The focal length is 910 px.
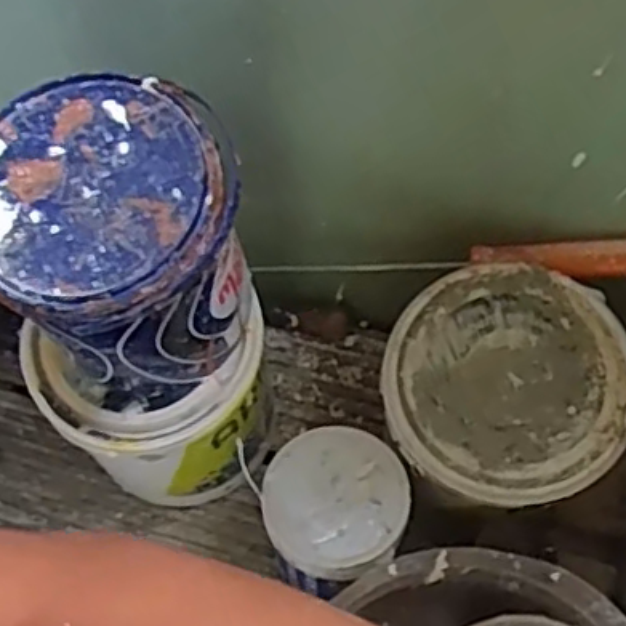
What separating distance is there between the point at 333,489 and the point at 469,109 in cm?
28.3

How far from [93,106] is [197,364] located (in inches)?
7.48

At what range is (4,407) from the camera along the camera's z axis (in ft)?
2.815

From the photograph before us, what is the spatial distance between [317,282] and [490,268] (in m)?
0.211

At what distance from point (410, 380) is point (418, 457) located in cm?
5.7

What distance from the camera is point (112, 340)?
0.550 meters

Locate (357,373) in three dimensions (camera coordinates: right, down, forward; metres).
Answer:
(0.043, 0.059, 0.872)

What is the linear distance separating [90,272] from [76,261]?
0.011 meters

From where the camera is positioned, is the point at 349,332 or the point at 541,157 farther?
the point at 349,332

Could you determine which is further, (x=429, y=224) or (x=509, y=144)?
(x=429, y=224)

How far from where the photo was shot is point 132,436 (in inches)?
25.40

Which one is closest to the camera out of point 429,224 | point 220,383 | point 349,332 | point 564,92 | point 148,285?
point 148,285

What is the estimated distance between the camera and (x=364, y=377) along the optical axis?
86.9 centimetres

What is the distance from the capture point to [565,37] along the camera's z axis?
0.565 meters

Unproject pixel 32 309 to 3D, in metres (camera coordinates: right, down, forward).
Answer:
(-0.157, -0.001, 0.507)

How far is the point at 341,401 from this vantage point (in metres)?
0.864

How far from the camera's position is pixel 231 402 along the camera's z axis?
0.660m

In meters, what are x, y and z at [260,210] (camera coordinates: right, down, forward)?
(-0.045, -0.085, 0.776)

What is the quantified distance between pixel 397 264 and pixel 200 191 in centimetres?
30.0

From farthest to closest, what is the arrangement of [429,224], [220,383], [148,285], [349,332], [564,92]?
[349,332]
[429,224]
[220,383]
[564,92]
[148,285]

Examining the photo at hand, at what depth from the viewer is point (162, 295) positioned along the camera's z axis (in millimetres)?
501

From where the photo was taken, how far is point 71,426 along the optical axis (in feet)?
2.106

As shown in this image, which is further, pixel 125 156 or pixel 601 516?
pixel 601 516
